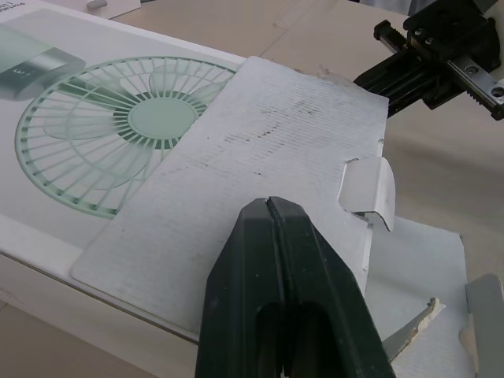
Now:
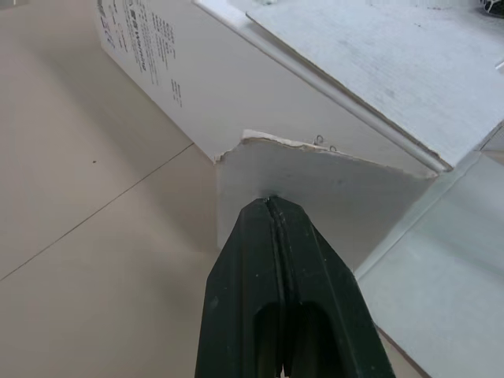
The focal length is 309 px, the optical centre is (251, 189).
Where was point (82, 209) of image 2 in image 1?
out of view
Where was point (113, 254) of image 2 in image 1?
out of view
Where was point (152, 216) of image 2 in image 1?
out of view
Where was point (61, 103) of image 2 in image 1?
out of view
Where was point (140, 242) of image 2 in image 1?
out of view
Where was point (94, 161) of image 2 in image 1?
out of view
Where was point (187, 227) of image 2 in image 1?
out of view
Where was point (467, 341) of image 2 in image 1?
out of view
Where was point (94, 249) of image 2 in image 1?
out of view
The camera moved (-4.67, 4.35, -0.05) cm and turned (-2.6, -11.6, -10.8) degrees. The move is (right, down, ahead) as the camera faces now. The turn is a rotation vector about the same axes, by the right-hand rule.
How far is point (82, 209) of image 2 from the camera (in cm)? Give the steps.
Match in image 1: out of view, so can't triangulate
Depth ≈ 15.4 cm
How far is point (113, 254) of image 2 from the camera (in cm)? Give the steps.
Match in image 1: out of view, so can't triangulate
Depth ≈ 14.0 cm
